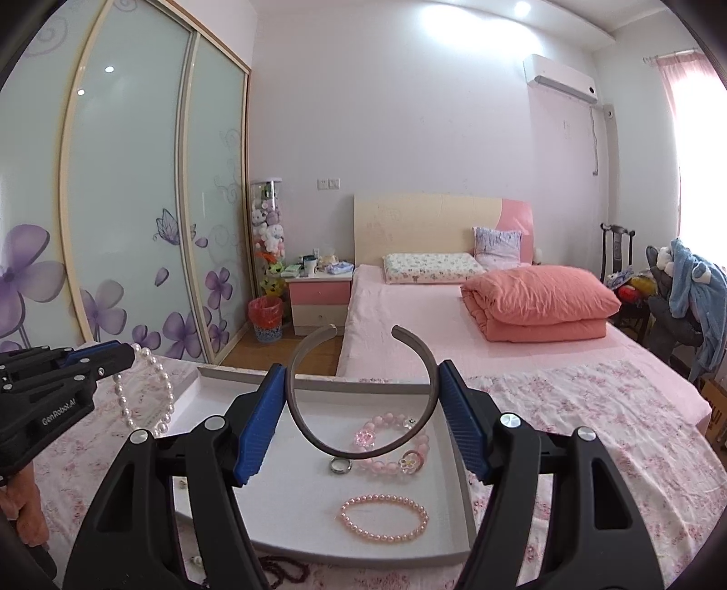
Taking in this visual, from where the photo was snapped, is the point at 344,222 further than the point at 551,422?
Yes

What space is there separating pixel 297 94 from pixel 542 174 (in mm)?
2191

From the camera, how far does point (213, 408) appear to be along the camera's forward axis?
300mm

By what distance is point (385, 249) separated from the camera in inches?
83.17

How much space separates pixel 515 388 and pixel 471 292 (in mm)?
1158

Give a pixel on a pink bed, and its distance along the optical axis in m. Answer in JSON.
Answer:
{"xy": [424, 326], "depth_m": 1.210}

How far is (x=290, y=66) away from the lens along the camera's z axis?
1716 millimetres

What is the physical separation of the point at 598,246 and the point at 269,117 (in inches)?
131.05

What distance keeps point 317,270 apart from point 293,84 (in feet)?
5.238

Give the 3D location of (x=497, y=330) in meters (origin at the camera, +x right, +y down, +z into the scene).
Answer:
(0.542, 0.143, 1.038)

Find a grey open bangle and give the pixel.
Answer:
[354, 448]

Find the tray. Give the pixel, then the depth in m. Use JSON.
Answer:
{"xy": [460, 476], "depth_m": 0.192}

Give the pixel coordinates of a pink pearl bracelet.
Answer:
[384,521]

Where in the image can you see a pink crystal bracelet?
(386, 418)

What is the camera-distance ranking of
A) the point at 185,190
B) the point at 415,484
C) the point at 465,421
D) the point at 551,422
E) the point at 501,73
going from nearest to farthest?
the point at 465,421 < the point at 415,484 < the point at 551,422 < the point at 185,190 < the point at 501,73

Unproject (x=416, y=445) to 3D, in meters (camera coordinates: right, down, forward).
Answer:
(0.053, 0.150, 0.246)

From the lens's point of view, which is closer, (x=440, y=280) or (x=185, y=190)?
(x=185, y=190)

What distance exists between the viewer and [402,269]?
1762 mm

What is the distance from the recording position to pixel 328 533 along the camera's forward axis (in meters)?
0.162

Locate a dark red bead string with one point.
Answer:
(281, 572)

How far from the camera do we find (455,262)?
1.858 metres

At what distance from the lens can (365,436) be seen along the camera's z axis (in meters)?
0.264

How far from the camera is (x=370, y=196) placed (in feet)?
6.629
